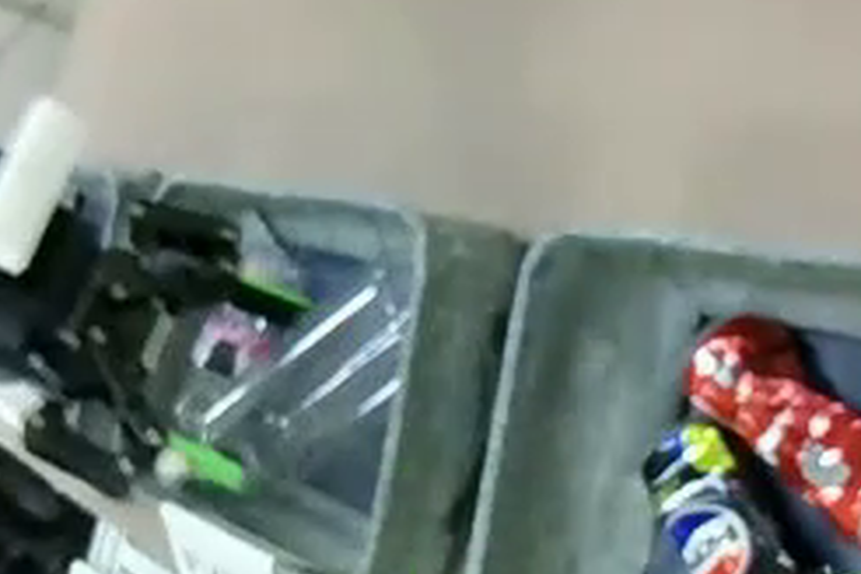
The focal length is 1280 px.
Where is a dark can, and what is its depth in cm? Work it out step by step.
Position in the image: (726, 537)
Edge pixels: (686, 566), (772, 519)
Size in pixels = √((772 − 686)² + (566 − 519)²) = 98 px
Actual size ≈ 4.4 cm
Distance = focal length × actual size ÷ size in pixels = 1280 × 4.4 ÷ 98 = 57.5 cm
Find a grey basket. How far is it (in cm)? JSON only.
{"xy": [453, 267], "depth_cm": 67.4}
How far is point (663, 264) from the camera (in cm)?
62.0
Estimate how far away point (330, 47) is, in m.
0.949
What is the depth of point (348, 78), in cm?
92.6
